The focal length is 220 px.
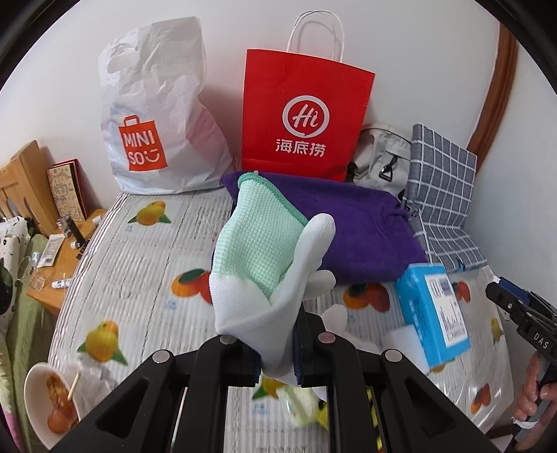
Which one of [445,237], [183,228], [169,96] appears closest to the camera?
[169,96]

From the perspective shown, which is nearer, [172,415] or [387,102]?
[172,415]

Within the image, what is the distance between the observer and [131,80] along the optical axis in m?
0.20

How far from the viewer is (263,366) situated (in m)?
0.08

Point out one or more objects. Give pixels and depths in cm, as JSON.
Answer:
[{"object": "mint-green cloth", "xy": [256, 235], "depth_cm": 9.5}, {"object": "fruit-print tablecloth", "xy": [144, 264], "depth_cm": 28.4}, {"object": "red paper bag", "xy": [304, 115], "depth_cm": 35.5}, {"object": "grey pouch", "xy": [382, 154], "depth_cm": 42.9}, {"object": "white Miniso bag", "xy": [155, 111], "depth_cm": 24.7}, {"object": "white glove", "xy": [275, 299], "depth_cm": 8.6}]

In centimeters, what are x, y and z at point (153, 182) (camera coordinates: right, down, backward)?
(-23.1, -8.4, -35.4)

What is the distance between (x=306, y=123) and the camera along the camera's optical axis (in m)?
0.37

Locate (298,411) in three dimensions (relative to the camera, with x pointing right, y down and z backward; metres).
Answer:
(0.021, 0.187, -0.163)

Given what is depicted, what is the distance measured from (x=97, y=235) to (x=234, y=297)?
0.39 metres

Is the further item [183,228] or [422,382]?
[183,228]

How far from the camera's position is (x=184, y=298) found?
26.1 centimetres

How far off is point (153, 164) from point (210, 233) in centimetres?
15.5

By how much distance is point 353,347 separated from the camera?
67mm

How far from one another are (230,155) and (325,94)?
222mm

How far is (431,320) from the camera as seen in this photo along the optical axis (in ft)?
0.72

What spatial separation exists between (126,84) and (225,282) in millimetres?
325

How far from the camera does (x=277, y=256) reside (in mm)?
98

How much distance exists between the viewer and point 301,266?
0.09 metres
